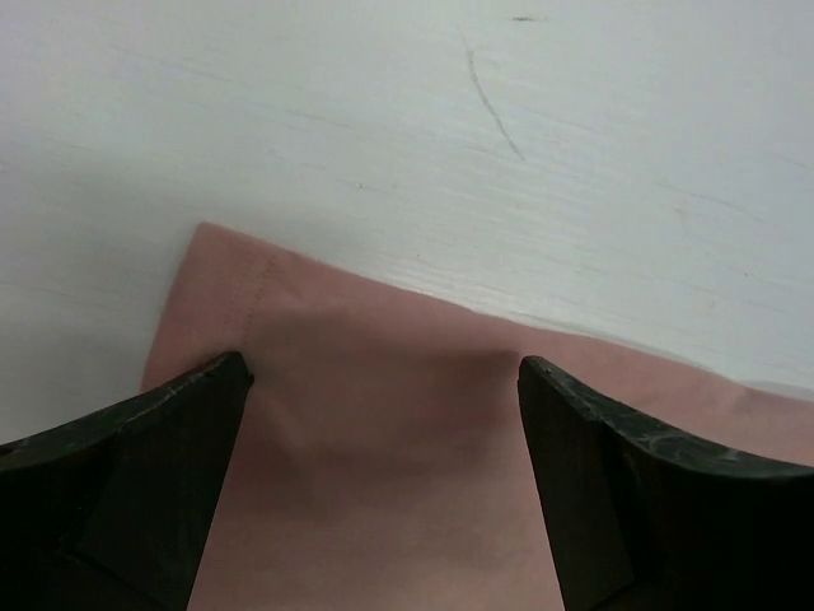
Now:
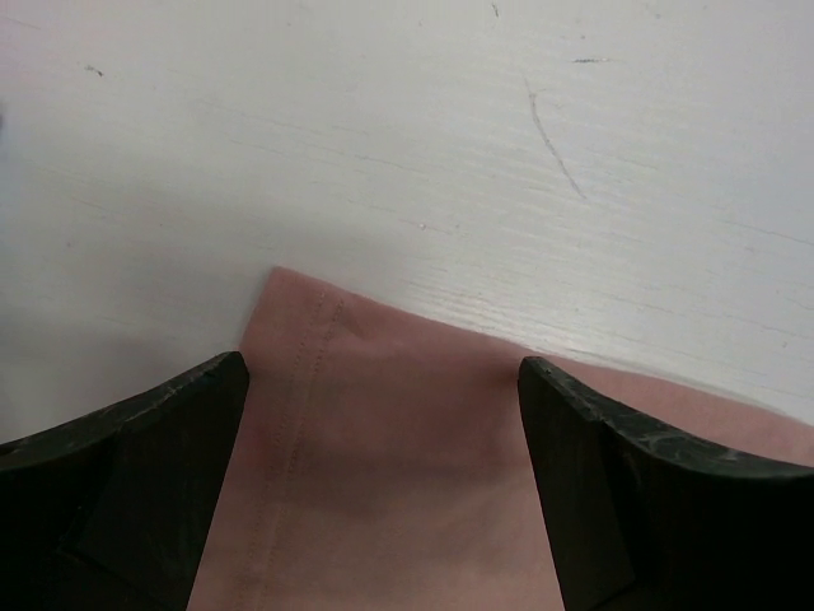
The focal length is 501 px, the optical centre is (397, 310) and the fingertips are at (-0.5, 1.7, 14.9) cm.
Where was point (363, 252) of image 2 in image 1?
[296, 210]
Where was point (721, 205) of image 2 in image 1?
[654, 168]
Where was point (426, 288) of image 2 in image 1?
[362, 249]
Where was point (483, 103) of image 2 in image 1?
[421, 60]
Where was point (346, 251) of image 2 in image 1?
[278, 208]
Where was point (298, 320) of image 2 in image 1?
[227, 277]
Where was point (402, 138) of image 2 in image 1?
[338, 94]
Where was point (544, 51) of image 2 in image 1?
[482, 8]
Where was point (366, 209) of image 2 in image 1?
[300, 166]
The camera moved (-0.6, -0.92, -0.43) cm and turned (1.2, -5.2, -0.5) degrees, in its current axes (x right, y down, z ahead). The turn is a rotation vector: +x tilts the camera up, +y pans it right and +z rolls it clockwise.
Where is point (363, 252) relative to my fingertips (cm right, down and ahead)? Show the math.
In image 1: (296, 210)
Lens distortion: small
With the camera's turn undone = (296, 210) rotated by (-1.2, 5.2, 0.5) degrees = (344, 222)
Parallax in y = 222 - 252 = -30 px
Pixels from centre = 222 - 310 = -88 px
Depth = (focal length * move down - pixels from centre * move ahead) / parallax = (501 * (-0.92) - (-88) * (-0.43)) / (-30) = (-460.92 - 37.84) / (-30) = -498.76 / (-30) = 16.6 cm
Right of the camera = (x - centre x) * depth / focal length = (363 - 397) * 16.6 / 501 = -1.1 cm
Down from the camera = (y - centre y) * depth / focal length = (252 - 310) * 16.6 / 501 = -1.9 cm
Offset = (right, down, depth) - fingertips = (-1.1, -1.9, 16.6) - (-0.5, 1.7, 14.9) = (-0.6, -3.6, 1.7) cm
Between the fingers? no
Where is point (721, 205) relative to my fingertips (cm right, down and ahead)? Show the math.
In image 1: (654, 168)
Lens distortion: small
With the camera's turn undone = (654, 168) rotated by (-1.2, 5.2, 0.5) degrees = (714, 175)
Parallax in y = 175 - 205 = -30 px
Pixels from centre = 175 - 310 = -135 px
Depth = (focal length * move down - pixels from centre * move ahead) / parallax = (501 * (-0.92) - (-135) * (-0.43)) / (-30) = (-460.92 - 58.05) / (-30) = -518.97 / (-30) = 17.3 cm
Right of the camera ≈ 11.4 cm
Down from the camera ≈ -3.7 cm
Offset = (right, down, depth) - fingertips = (11.4, -3.7, 17.3) - (-0.5, 1.7, 14.9) = (11.9, -5.4, 2.4) cm
Between the fingers? no
